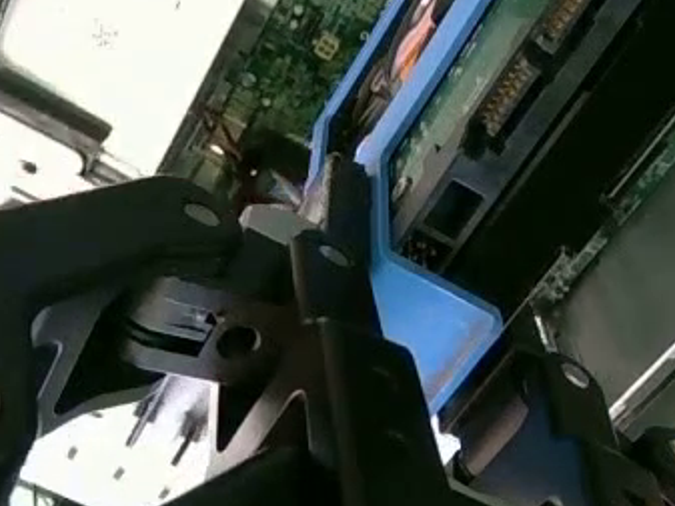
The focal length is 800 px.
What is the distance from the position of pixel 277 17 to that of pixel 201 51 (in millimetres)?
143

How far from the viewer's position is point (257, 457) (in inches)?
3.22

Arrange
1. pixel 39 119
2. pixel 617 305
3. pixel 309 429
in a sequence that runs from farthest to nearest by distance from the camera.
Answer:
1. pixel 617 305
2. pixel 39 119
3. pixel 309 429

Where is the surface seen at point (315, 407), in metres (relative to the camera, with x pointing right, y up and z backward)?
(-0.002, -0.017, -0.086)

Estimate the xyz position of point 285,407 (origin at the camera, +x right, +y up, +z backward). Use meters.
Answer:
(-0.006, -0.018, -0.094)

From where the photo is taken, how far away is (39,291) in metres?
0.084

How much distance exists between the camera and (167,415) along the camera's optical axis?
58.1 centimetres

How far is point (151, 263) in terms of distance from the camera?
0.098 meters

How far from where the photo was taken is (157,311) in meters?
0.103

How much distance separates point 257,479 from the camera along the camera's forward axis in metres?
0.078

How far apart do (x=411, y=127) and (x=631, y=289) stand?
0.315 m

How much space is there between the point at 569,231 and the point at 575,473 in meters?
0.047

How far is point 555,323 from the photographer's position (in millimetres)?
500

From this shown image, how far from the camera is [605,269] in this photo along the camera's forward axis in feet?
1.569

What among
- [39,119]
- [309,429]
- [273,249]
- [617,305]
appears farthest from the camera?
[617,305]

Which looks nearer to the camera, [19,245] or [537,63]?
[19,245]

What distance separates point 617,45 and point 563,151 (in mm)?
18

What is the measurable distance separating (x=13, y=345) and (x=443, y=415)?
0.261 feet

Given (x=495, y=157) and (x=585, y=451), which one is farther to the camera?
(x=495, y=157)

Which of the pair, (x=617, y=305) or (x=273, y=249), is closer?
(x=273, y=249)

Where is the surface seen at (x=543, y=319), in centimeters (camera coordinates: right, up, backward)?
(13.4, -4.3, -51.2)

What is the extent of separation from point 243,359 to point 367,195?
0.051 m

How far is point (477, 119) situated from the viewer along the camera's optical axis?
5.07 inches
